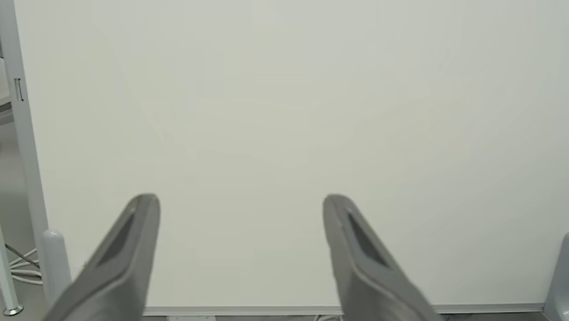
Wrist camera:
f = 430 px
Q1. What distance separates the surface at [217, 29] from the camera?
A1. I'd estimate 65 cm.

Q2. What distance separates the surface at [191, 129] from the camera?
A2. I'd estimate 70 cm.

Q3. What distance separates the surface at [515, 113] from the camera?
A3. I'd estimate 73 cm.

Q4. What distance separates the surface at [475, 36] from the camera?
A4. I'd estimate 68 cm.

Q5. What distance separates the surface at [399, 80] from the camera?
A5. I'd estimate 70 cm.

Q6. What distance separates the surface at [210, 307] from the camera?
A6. I'd estimate 81 cm.

